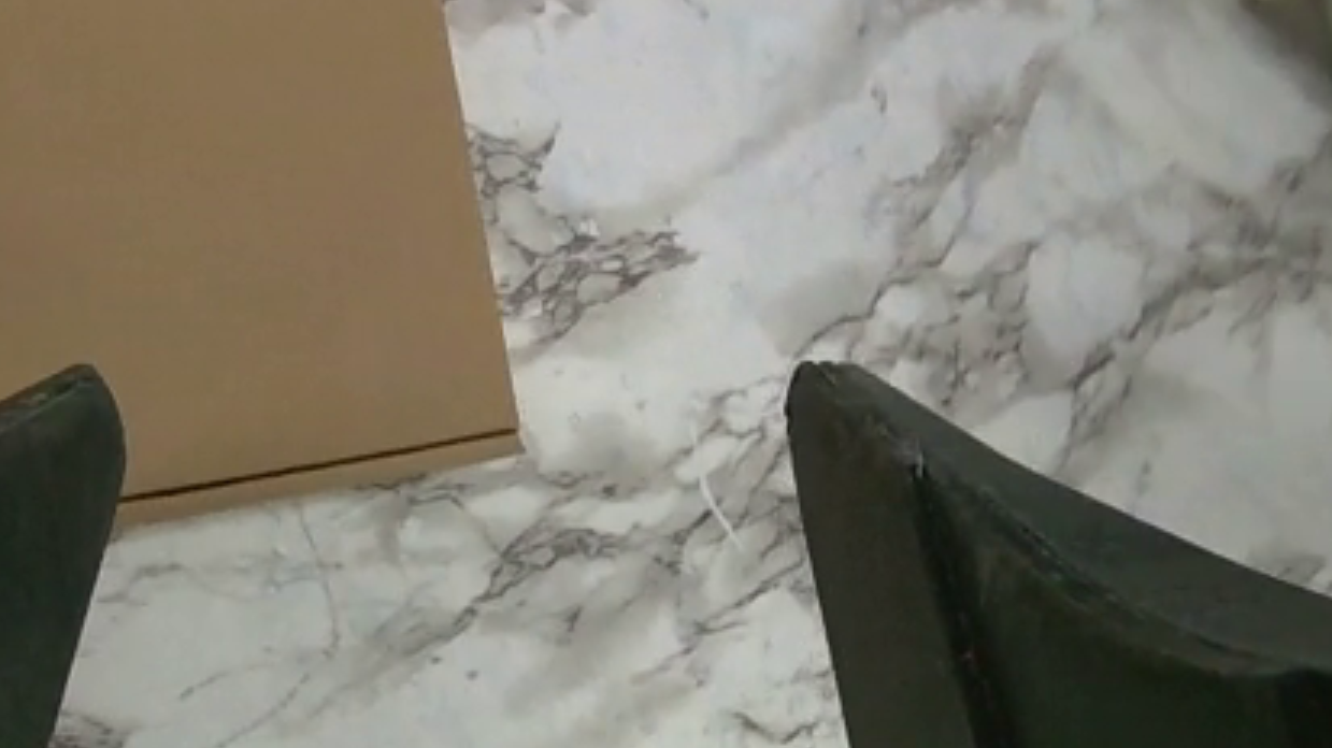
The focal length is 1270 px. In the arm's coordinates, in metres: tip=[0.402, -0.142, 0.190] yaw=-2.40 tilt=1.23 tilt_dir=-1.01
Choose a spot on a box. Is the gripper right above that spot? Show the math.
Box: pixel (175, 140)
Going straight down, the gripper lands at: (182, 508)
Error right in the picture: about -0.009 m
Error up in the picture: about 0.081 m
Picture right, in the arm's axes = (cos(yaw), sin(yaw)) = (cos(-2.40), sin(-2.40)) = (-0.737, -0.675)
Picture up, in the arm's axes = (-sin(yaw), cos(yaw)) = (0.675, -0.737)
Move = error right * picture right + error up * picture up = -0.009 * (-0.737, -0.675) + 0.081 * (0.675, -0.737) = (0.061, -0.054) m
New position = tip + move = (0.402, -0.142) + (0.061, -0.054) = (0.463, -0.196) m
Length of the move = sqrt(0.061^2 + (-0.054)^2) = 0.081 m
Lined up (within 0.02 m)? 0.081 >= 0.02, so no
